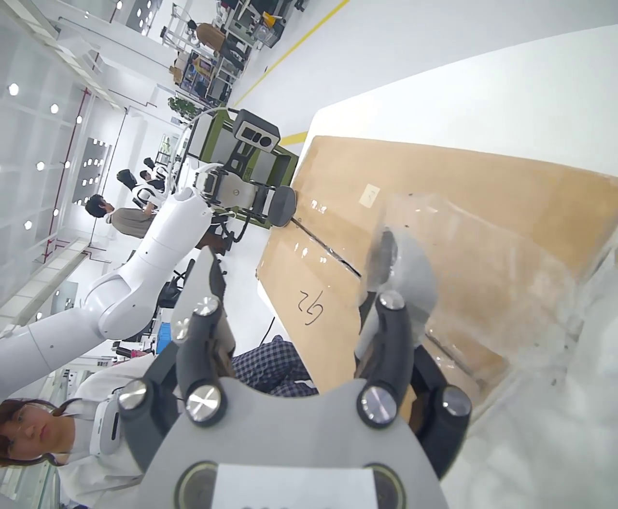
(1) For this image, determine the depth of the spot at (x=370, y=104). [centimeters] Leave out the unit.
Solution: 49
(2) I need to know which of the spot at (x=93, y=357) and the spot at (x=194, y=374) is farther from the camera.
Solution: spot at (x=93, y=357)
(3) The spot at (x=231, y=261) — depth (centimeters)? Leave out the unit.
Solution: 275
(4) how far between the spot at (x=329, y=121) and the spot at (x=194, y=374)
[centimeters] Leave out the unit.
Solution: 66
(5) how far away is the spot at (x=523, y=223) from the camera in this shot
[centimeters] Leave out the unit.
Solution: 12
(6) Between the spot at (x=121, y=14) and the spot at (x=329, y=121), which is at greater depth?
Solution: spot at (x=121, y=14)
